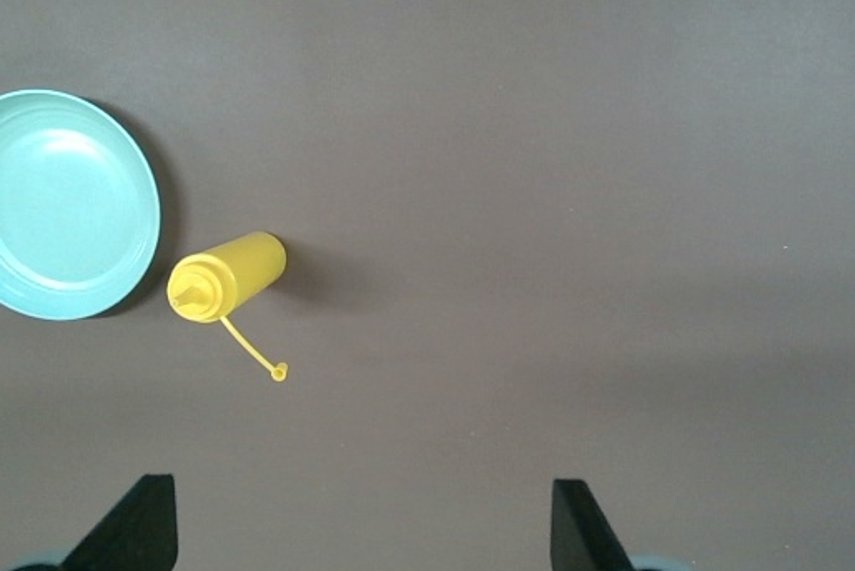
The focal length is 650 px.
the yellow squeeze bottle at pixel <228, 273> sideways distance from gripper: left: 0.11 m
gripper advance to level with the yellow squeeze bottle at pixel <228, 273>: 0.28 m
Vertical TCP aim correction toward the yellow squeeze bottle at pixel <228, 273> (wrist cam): up
